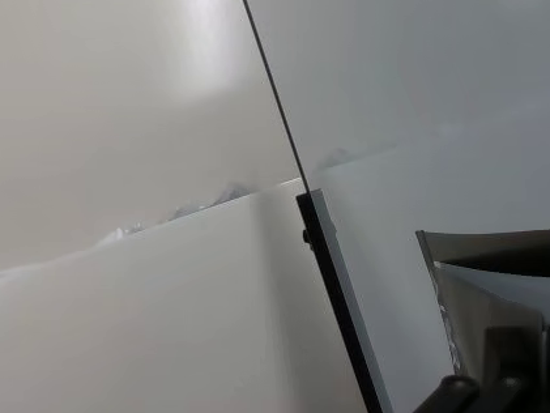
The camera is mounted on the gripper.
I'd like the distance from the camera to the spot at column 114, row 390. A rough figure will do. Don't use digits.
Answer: Forty-two inches
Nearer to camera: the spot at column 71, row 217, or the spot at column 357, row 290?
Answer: The spot at column 357, row 290
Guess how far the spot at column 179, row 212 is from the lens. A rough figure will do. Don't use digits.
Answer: Forty-six inches
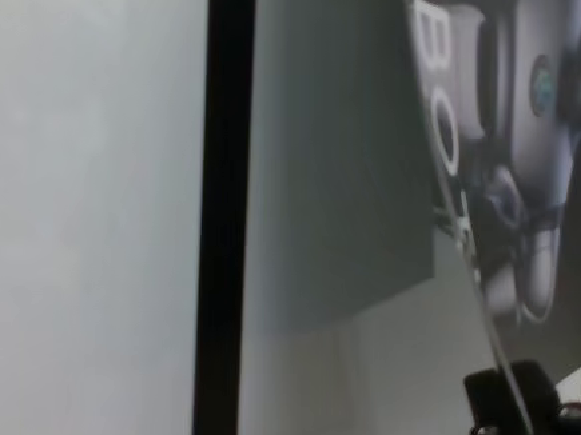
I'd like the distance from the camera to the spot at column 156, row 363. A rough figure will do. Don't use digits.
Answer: Seven inches
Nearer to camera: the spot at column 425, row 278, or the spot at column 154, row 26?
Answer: The spot at column 154, row 26
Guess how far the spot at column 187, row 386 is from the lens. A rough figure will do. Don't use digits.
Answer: Seven inches
